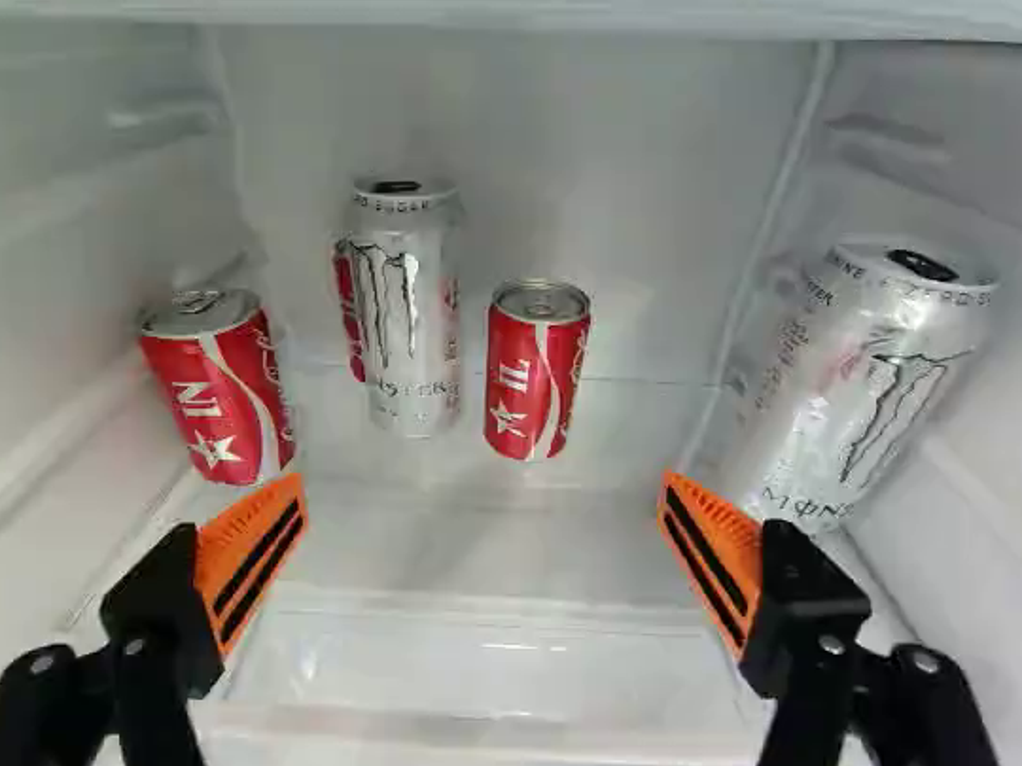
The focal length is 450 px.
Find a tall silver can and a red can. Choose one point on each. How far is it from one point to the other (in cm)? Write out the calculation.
Tall silver can: pixel (404, 220), depth: about 22.0 cm
Red can: pixel (538, 314), depth: about 23.9 cm
Gap across the image: about 8.1 cm
Depth gap = 23.9 - 22.0 = 1.9 cm
Distance = sqrt(gap across the image^2 + depth gap^2) = sqrt(8.1^2 + 1.9^2) = 8.3 cm
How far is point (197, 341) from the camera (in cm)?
21.0
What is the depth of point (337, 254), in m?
0.30
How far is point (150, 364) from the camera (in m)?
0.22
